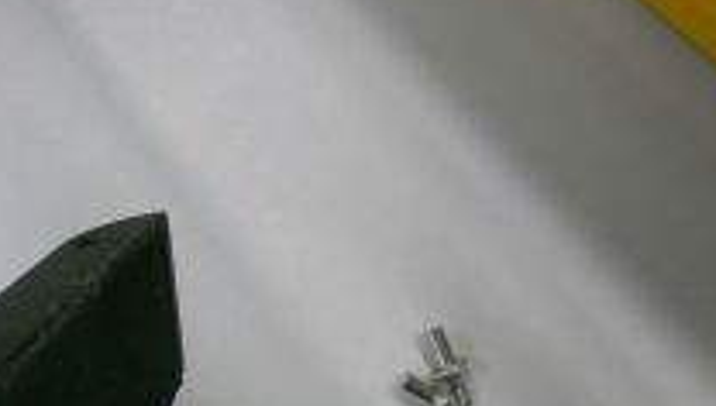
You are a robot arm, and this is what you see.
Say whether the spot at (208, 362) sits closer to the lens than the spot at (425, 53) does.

Yes.

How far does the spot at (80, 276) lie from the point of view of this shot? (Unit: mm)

81

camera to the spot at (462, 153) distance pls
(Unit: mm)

190

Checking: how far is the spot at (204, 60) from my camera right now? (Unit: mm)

210

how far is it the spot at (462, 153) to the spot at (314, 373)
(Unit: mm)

66

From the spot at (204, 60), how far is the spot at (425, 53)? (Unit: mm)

60

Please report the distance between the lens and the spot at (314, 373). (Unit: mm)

172

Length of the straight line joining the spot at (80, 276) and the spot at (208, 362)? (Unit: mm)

100

